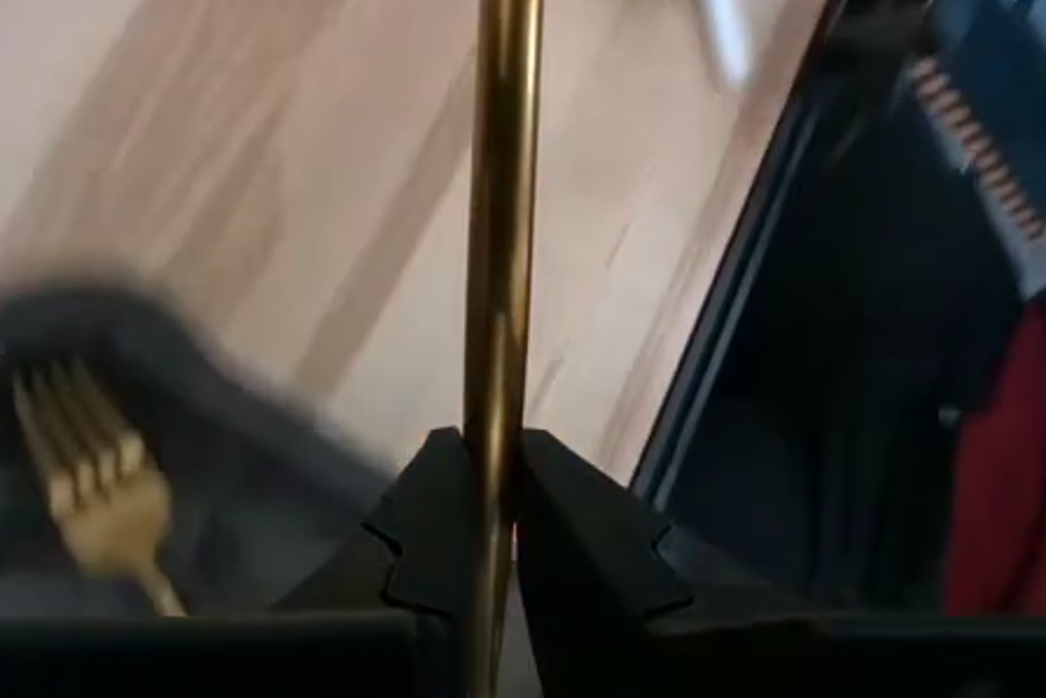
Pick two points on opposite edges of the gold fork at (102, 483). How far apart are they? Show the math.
Real size ≈ 5.9 cm
Edges: (61, 366), (138, 581)
Apparent size = √((138 - 61)² + (581 - 366)²) = 228 px
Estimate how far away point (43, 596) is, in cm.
19.6
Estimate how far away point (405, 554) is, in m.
0.069
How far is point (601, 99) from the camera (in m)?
0.293
